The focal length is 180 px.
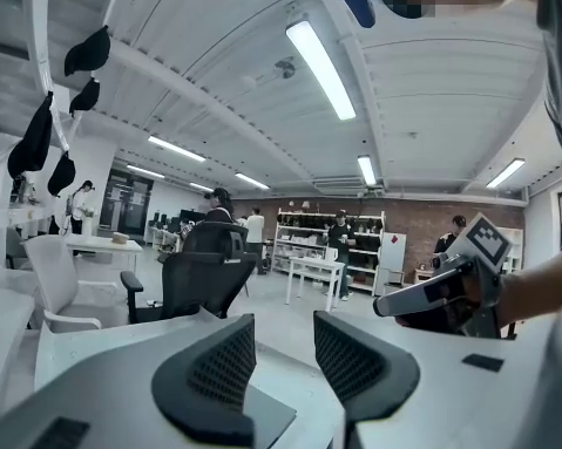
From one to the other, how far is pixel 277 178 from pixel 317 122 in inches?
112.64

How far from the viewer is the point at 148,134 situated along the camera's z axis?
10.119 ft

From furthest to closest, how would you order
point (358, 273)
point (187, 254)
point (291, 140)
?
point (358, 273) > point (291, 140) > point (187, 254)

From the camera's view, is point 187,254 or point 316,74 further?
point 316,74

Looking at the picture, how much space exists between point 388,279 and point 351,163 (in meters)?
2.705

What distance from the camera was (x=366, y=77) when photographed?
1.315 m

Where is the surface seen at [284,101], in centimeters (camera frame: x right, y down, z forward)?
(4.7, -168.8, 213.2)

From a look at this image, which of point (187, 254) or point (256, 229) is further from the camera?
point (256, 229)

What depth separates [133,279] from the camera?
2.492ft

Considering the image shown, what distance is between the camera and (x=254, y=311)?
2.391 meters

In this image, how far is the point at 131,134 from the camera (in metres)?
2.888

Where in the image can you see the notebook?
(268,419)

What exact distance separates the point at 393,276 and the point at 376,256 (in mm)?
606

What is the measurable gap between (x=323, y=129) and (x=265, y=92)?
1115mm

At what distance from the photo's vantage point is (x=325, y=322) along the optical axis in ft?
0.293

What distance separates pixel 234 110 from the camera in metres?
2.437

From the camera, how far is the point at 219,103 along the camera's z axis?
2216 millimetres

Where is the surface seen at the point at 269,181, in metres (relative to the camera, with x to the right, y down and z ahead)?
(-0.356, -1.321, 5.274)
